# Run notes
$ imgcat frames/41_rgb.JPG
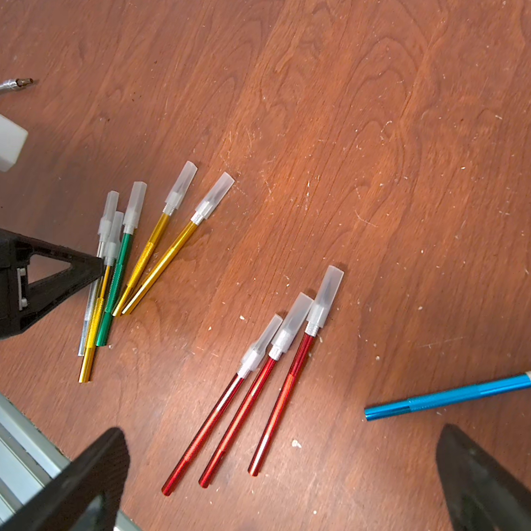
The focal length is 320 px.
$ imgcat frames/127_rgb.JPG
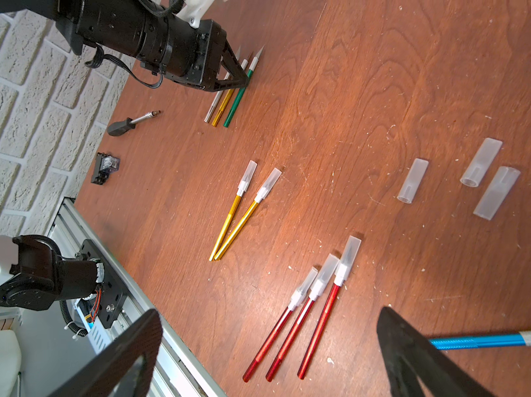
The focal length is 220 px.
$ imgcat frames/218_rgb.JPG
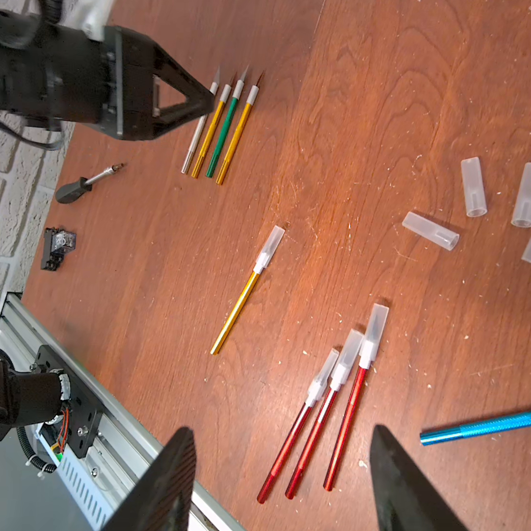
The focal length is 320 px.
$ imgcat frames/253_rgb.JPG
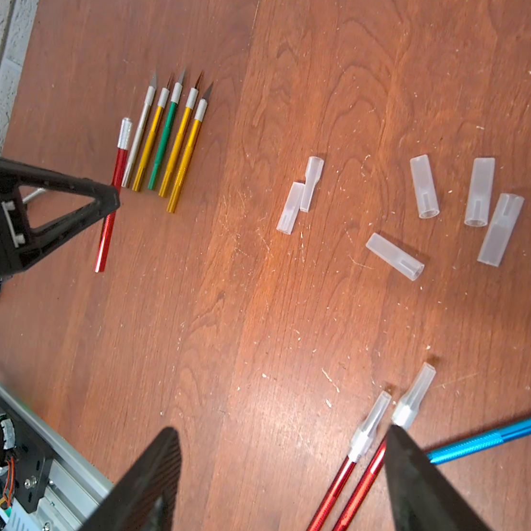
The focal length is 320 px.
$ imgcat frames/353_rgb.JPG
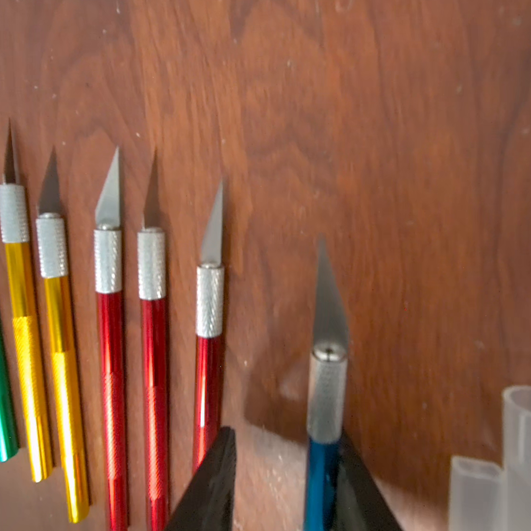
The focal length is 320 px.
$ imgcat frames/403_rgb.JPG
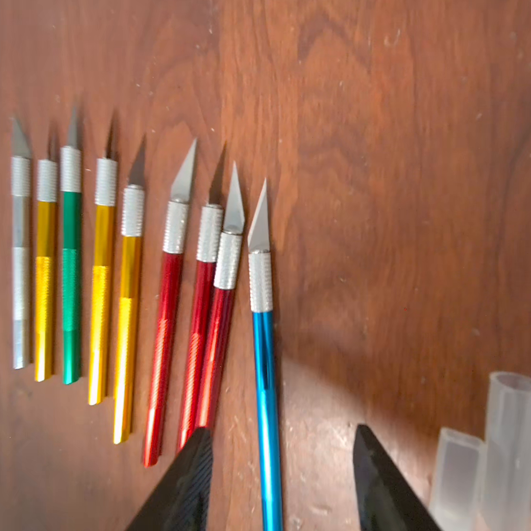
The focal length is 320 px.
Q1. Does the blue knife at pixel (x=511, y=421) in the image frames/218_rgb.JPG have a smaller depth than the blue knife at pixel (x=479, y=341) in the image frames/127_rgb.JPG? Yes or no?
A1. No

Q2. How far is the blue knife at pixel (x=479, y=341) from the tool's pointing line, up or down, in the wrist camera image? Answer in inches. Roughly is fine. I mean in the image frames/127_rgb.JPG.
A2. Down by 3 inches

